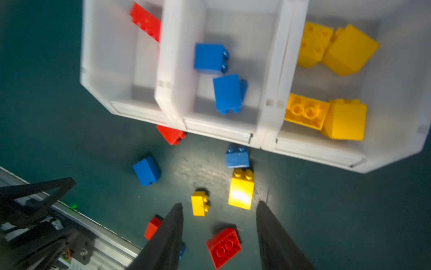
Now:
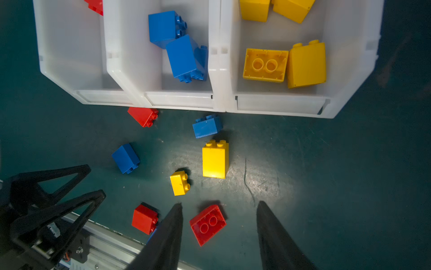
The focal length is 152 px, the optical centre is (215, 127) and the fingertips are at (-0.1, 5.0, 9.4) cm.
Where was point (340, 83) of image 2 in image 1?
[380, 148]
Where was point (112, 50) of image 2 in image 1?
[164, 79]
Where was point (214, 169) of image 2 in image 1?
[240, 200]
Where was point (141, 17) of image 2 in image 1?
[189, 46]
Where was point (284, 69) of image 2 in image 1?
[323, 119]
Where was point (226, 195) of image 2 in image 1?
[243, 221]
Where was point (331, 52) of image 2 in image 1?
[371, 114]
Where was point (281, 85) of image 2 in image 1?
[316, 131]
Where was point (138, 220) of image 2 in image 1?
[151, 233]
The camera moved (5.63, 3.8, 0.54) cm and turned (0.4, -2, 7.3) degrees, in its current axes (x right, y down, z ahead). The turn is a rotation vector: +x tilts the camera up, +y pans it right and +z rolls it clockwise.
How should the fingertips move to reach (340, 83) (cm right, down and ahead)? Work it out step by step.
Match in image 1: (380, 148)
Lens distortion: small
Without the rotation = (380, 148) rotated by (-0.4, 2, -7.3) degrees = (394, 128)
Disparity in x = 394 − 340 = 54 px
Pixels from centre = 394 − 215 = 179 px
Depth = (focal length × move right − pixels from centre × move ahead) ÷ disparity = (152 × 5.63 − 179 × 0.54) ÷ 54 = (855.76 − 96.66) ÷ 54 = 759.1 ÷ 54 = 14.1 cm
Right of the camera ≈ 11.7 cm
Down from the camera ≈ -3.8 cm
Offset = (right, down, depth) − fingertips = (11.7, -3.8, 14.1) − (-0.1, 5.0, 9.4) = (11.8, -8.8, 4.7) cm
Between the fingers? no
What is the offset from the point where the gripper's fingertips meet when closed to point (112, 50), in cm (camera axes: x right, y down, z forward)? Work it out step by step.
Match in image 1: (164, 79)
Lens distortion: small
Without the rotation = (164, 79) rotated by (-0.4, 2, -7.3) degrees = (164, 87)
Disparity in x = 164 − 112 = 52 px
Pixels from centre = 164 − 215 = -51 px
Depth = (focal length × move right − pixels from centre × move ahead) ÷ disparity = (152 × 5.63 − (-51) × 0.54) ÷ 52 = (855.76 − (-27.54)) ÷ 52 = 883.3 ÷ 52 = 17.0 cm
Right of the camera ≈ -11.7 cm
Down from the camera ≈ -8.1 cm
Offset = (right, down, depth) − fingertips = (-11.7, -8.1, 17.0) − (-0.1, 5.0, 9.4) = (-11.6, -13.1, 7.6) cm
Between the fingers? no
